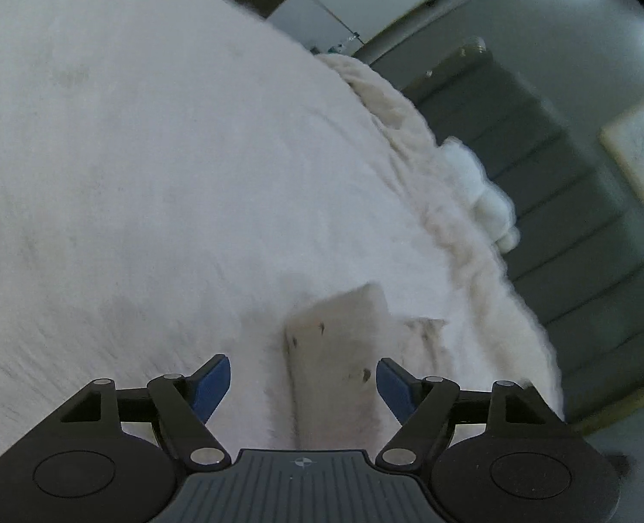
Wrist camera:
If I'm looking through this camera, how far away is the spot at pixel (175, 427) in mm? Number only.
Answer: 66
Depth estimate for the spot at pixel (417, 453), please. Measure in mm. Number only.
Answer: 59
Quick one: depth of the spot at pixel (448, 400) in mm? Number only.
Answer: 82
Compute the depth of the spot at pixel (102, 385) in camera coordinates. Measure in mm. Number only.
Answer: 76
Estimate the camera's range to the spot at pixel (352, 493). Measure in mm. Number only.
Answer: 48
